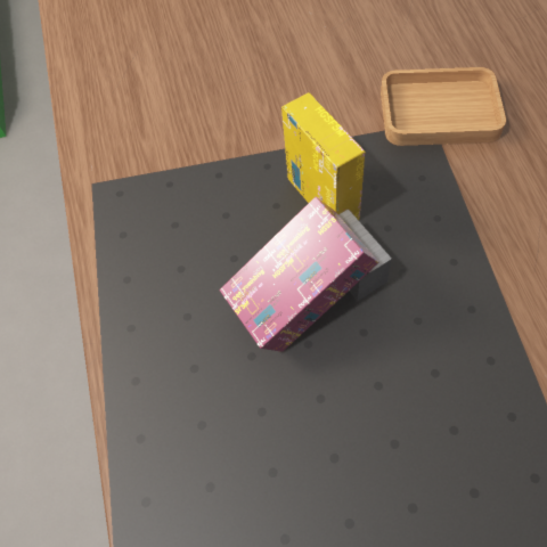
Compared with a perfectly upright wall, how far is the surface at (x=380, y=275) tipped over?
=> roughly 0 deg
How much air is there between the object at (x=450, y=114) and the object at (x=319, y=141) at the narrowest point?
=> roughly 9cm
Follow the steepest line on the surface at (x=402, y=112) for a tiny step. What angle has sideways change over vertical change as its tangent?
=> roughly 90 deg
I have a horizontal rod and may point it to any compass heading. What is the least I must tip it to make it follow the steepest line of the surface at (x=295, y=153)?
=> roughly 90 deg
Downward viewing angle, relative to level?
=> roughly 61 deg
